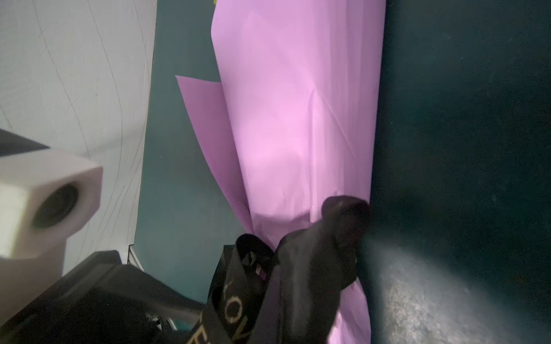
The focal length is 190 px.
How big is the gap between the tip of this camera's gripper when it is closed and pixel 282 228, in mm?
42

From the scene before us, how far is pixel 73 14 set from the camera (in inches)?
17.76

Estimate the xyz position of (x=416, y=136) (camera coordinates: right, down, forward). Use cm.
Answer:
(8.8, -1.9, 12.7)

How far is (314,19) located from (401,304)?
17.3 centimetres

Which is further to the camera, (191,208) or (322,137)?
(191,208)

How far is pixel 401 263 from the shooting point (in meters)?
0.13

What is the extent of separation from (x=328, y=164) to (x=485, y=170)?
0.08 metres

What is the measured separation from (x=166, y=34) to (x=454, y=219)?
65.2 cm

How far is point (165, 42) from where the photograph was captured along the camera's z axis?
49.6 centimetres

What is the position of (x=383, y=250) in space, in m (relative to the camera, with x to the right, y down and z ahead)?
(0.071, 0.055, 0.136)

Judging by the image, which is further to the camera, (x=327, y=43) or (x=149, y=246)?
(x=149, y=246)

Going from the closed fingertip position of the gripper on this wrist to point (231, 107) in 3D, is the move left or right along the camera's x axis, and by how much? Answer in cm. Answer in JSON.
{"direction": "left", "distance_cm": 3.9}

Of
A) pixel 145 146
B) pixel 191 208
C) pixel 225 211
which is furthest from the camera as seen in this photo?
pixel 145 146

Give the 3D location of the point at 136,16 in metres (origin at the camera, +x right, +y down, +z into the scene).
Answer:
(-0.402, -0.388, 0.529)

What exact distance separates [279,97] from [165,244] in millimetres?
437

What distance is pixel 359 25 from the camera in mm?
113

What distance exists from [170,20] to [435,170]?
2.026ft

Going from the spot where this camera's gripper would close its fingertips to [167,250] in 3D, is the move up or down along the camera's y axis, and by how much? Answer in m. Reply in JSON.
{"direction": "down", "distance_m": 0.115}

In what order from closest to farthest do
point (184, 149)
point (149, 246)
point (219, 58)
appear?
point (219, 58) < point (184, 149) < point (149, 246)

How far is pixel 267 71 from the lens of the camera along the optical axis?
0.12 m

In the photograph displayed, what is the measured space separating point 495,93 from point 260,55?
0.440 ft

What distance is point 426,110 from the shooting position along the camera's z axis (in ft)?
0.41

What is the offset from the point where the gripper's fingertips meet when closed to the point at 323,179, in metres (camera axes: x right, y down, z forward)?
(0.025, -0.044, 0.018)

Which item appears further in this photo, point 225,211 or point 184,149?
point 184,149

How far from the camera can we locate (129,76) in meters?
0.54

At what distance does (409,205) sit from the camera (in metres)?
0.13

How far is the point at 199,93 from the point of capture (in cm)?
16.4
